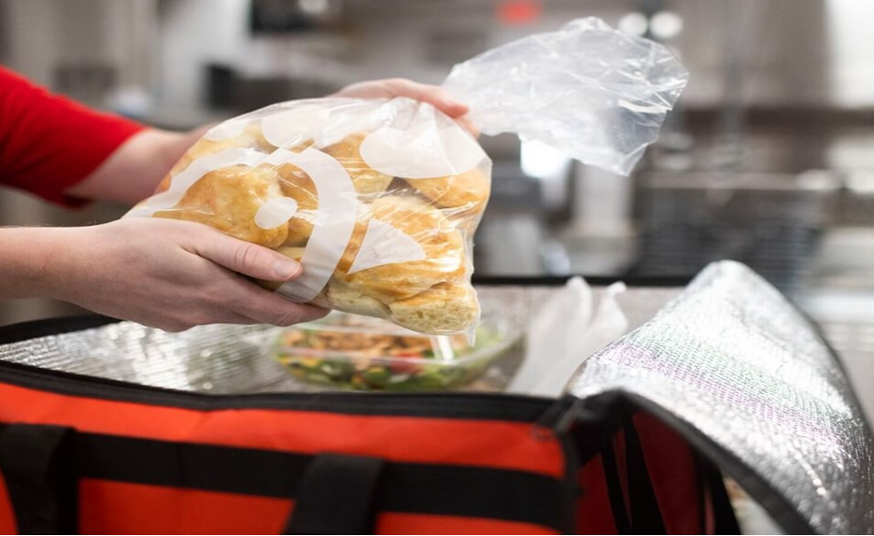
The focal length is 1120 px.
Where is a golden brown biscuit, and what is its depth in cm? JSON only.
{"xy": [232, 204], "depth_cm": 68.4}
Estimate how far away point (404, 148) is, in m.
0.72
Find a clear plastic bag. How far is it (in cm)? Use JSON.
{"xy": [412, 173], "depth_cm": 70.3}
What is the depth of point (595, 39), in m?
0.82
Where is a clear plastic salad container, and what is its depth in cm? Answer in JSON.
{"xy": [387, 355], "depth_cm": 94.6}
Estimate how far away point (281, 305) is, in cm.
68.8
